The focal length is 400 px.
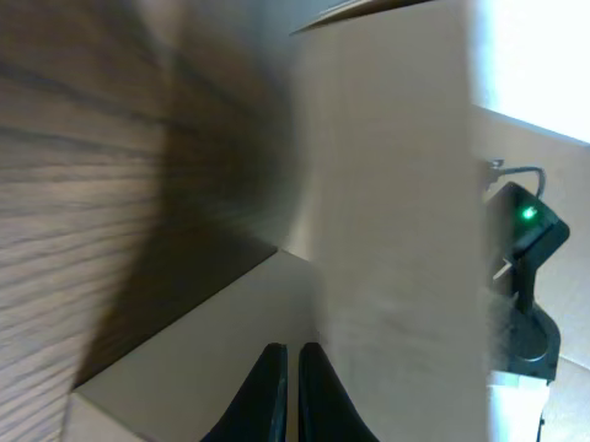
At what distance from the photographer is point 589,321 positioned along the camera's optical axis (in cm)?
79.6

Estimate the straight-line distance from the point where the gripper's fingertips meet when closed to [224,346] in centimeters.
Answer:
8.5

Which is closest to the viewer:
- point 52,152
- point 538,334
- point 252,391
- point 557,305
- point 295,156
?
point 252,391

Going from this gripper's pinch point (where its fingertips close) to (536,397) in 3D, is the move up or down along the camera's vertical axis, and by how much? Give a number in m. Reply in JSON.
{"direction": "down", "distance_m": 0.132}

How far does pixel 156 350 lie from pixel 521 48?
479 millimetres

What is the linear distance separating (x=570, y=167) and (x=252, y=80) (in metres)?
0.834

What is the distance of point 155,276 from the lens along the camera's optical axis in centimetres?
15.7

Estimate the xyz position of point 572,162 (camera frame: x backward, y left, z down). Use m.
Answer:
(-0.781, -0.543, -0.114)

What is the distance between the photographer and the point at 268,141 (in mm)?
207

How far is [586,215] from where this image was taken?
77.9 centimetres

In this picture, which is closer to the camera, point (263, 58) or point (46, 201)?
point (46, 201)

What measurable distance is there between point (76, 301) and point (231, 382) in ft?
0.210

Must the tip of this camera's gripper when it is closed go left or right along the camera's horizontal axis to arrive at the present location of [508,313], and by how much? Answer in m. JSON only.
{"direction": "right", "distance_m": 0.197}

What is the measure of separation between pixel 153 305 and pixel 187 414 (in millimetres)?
49

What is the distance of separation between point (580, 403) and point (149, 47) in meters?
1.037

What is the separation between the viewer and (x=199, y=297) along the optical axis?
0.671 ft

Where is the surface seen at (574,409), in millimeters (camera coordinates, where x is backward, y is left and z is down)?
(-822, -579, 391)

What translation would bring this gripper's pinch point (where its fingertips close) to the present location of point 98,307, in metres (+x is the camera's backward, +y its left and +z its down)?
(-0.035, 0.063, -0.005)

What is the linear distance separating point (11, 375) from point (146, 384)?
4.5 cm

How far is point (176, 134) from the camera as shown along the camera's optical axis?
0.132 meters

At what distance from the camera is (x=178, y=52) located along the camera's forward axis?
117 mm

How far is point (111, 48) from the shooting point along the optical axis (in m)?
0.095

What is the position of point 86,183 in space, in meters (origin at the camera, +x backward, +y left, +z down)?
(-0.105, 0.055, -0.010)

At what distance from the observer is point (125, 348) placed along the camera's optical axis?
0.156 metres

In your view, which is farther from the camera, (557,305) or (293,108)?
(557,305)

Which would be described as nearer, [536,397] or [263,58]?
[263,58]

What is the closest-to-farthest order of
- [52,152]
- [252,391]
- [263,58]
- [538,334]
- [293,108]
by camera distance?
1. [252,391]
2. [52,152]
3. [263,58]
4. [293,108]
5. [538,334]
